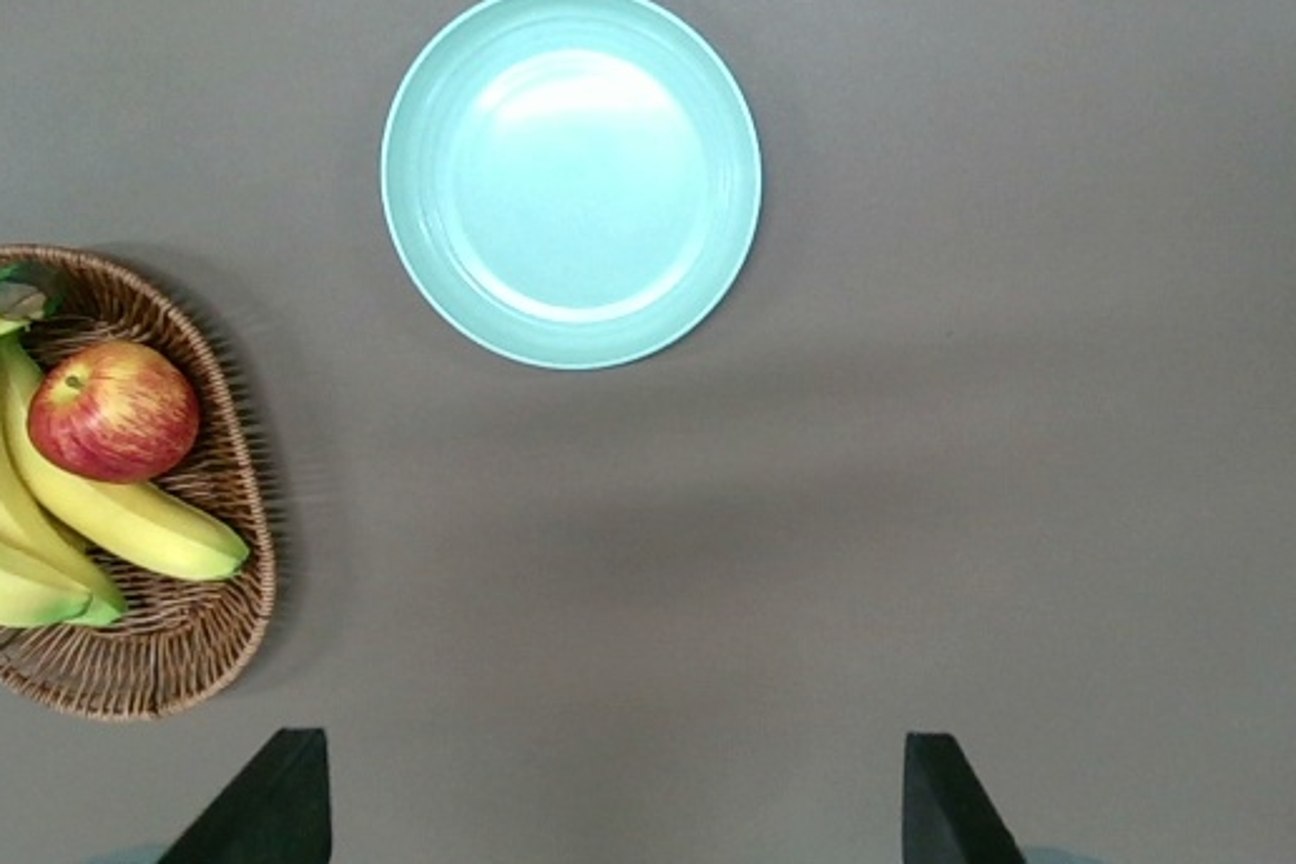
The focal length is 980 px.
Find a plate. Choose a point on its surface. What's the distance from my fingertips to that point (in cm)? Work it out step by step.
Where the fingertips would meet: at (619, 753), depth ≈ 16.4 cm
Plate: at (568, 136), depth ≈ 51.6 cm
Forward = object depth - fingertip depth = 51.6 - 16.4 = 35.2 cm
Right of the fingertips ≈ -4.9 cm
Down from the fingertips ≈ -19.4 cm
Distance = sqrt(forward^2 + right^2 + down^2) = sqrt(35.2^2 + (-4.9)^2 + (-19.4)^2) = 40.5 cm
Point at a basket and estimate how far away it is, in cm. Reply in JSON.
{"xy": [184, 639], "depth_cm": 57.3}
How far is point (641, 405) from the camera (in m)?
0.552
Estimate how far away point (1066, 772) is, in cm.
59.7
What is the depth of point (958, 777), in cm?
13.3
